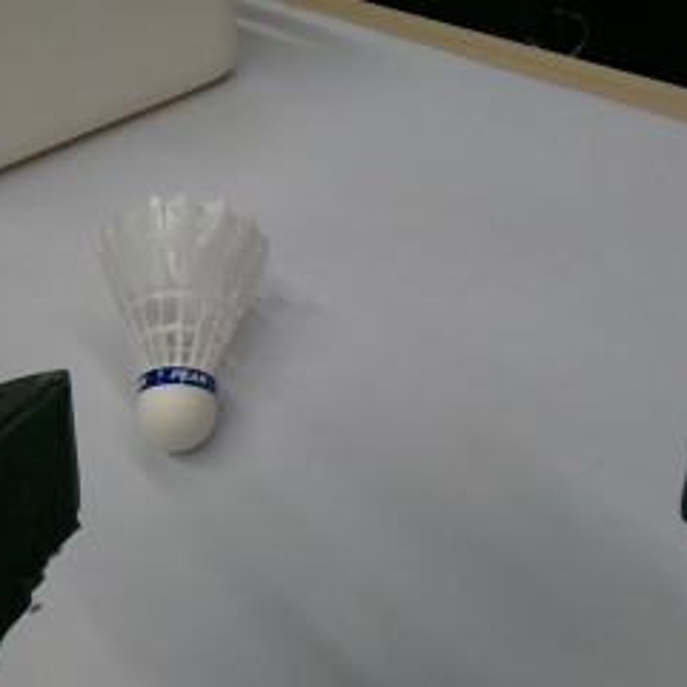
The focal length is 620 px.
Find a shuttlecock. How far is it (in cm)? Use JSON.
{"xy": [181, 250], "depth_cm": 20.5}
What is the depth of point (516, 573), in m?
0.17
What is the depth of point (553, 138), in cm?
33.3
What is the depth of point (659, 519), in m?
0.18
